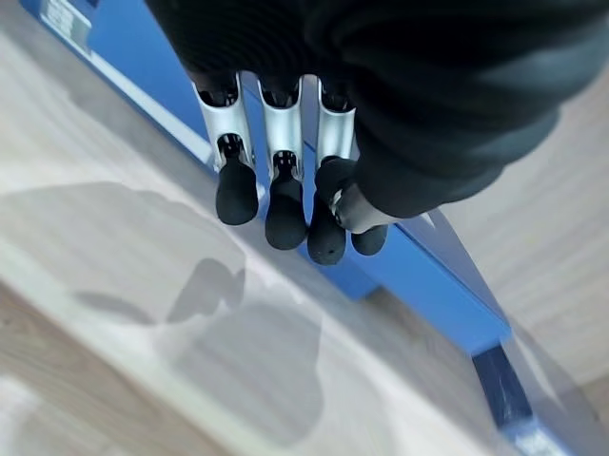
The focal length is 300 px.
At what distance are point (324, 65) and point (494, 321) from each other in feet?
0.711

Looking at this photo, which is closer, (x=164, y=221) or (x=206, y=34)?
(x=206, y=34)

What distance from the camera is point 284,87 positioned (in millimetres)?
106

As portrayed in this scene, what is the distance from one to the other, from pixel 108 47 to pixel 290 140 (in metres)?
0.146

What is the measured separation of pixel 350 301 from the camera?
237 millimetres

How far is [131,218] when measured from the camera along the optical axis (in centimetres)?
14.7

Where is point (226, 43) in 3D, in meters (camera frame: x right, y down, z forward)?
(-0.019, -0.047, 0.069)

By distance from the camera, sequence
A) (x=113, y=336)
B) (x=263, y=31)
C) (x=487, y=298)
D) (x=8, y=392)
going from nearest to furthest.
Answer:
(x=263, y=31)
(x=8, y=392)
(x=113, y=336)
(x=487, y=298)

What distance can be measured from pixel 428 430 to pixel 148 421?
0.590 feet

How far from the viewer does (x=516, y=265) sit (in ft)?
1.449

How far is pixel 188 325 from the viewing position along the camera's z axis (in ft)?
0.439

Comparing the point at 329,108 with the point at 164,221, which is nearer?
the point at 329,108

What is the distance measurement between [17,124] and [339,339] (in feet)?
0.675

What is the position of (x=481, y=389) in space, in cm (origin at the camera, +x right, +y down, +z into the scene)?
(17.7, 14.9, 30.4)

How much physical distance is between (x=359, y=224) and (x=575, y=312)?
0.546 meters

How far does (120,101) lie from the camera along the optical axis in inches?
7.81

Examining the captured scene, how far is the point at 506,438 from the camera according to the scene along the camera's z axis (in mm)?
274

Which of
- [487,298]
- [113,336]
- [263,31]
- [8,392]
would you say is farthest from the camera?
[487,298]

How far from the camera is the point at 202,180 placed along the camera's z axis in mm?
204

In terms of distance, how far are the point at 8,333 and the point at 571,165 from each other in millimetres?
532

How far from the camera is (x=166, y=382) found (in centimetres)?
11.7

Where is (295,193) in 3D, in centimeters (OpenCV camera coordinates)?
(-0.6, -2.1, 12.2)
